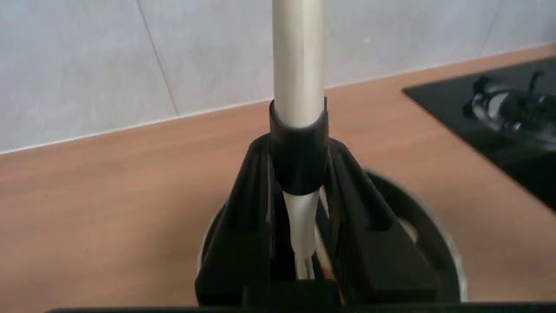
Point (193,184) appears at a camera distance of 18.3 inches.
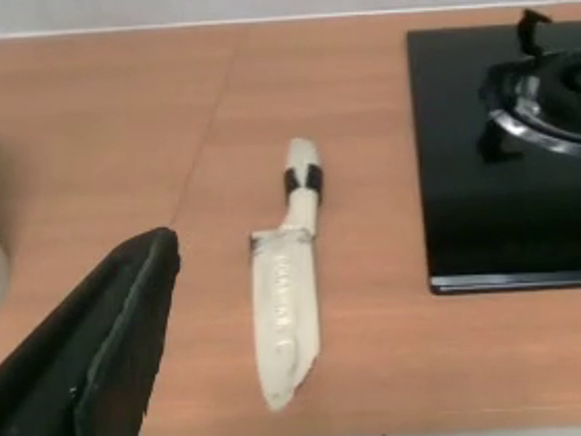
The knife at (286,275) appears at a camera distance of 17.2 inches.
